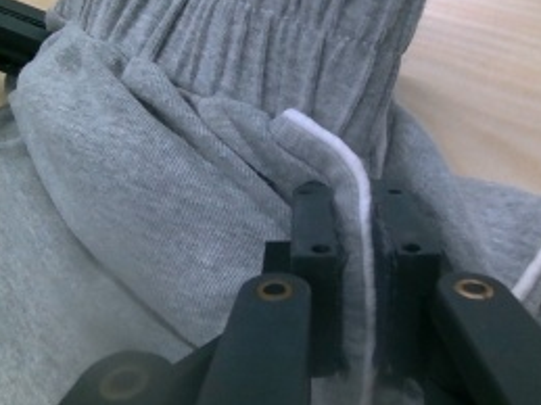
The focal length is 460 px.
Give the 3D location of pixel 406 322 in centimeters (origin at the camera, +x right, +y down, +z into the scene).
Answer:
(2.3, 2.1, 7.7)

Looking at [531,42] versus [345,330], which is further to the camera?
[531,42]

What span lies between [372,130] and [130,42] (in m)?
0.096

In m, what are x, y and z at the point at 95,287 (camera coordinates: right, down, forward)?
(-0.043, 0.021, 0.117)

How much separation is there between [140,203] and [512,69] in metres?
0.133

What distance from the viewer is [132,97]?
0.448 ft

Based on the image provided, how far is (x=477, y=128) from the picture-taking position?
14.4 centimetres

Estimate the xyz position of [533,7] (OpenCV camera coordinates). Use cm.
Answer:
(10.4, -7.7, 16.8)

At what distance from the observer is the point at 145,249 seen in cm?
10.5

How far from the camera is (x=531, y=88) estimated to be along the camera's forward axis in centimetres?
14.7

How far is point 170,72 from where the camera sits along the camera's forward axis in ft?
0.482

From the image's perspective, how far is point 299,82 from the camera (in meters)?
0.126

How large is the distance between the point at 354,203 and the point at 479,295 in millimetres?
33

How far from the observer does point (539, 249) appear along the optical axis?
0.084 metres

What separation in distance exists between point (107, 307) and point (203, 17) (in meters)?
0.093

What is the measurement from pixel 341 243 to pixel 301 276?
1.8 centimetres

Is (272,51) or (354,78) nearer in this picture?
(354,78)

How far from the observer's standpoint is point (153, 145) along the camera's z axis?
11.8cm

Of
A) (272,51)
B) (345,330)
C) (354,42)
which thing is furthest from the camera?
(272,51)

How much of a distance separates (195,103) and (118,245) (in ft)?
0.160

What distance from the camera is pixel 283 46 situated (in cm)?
13.5

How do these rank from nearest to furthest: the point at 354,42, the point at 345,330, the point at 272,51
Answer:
the point at 345,330 < the point at 354,42 < the point at 272,51

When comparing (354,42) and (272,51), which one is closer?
(354,42)
